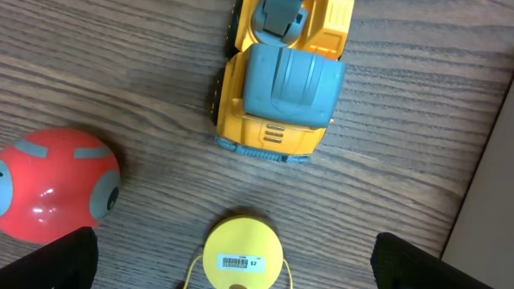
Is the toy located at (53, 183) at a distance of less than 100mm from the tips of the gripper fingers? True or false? True
